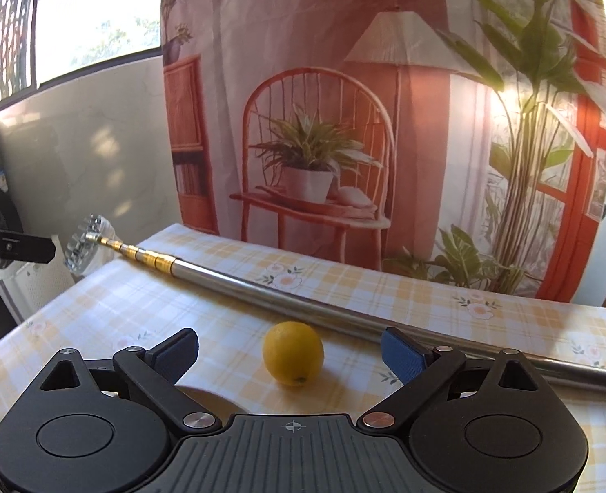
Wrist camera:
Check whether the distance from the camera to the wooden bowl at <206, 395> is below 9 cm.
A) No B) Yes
A
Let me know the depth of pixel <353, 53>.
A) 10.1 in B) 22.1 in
B
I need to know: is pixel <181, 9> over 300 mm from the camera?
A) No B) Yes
B
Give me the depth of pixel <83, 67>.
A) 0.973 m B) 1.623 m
A
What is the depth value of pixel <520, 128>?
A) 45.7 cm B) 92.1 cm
A
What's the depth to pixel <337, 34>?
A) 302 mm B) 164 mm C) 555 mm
C
